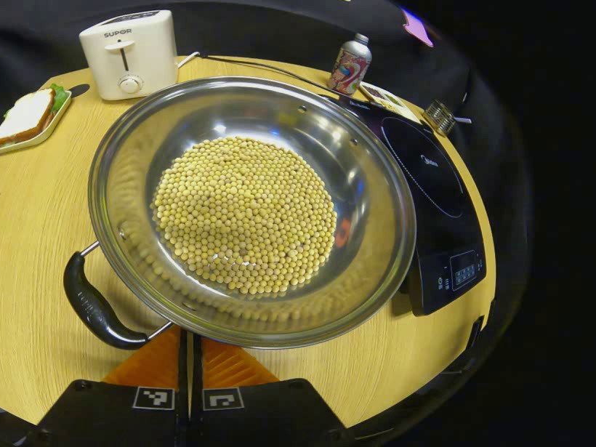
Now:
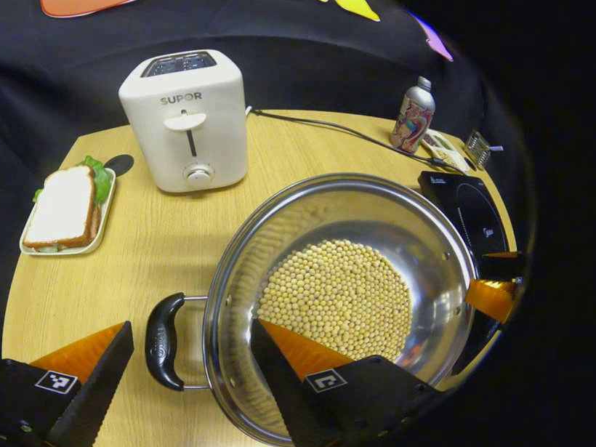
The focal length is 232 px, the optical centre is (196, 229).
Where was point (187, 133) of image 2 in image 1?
[121, 54]
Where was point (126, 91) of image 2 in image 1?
[84, 32]
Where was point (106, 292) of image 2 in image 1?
[43, 168]
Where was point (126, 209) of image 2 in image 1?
[74, 116]
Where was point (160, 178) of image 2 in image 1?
[102, 89]
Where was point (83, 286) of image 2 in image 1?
[28, 167]
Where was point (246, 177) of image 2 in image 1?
hidden
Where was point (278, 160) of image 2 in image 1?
hidden
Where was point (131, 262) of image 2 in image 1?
[66, 147]
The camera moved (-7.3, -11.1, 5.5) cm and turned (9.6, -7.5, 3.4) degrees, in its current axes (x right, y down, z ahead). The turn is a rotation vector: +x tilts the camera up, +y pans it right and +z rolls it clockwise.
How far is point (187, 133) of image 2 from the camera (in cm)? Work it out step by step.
In image 1: (121, 54)
Lens distortion: too large to triangulate
Estimated depth ≈ 21.1 cm
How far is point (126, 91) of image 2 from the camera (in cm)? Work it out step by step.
In image 1: (84, 32)
Lens distortion: too large to triangulate
Estimated depth ≈ 17.8 cm
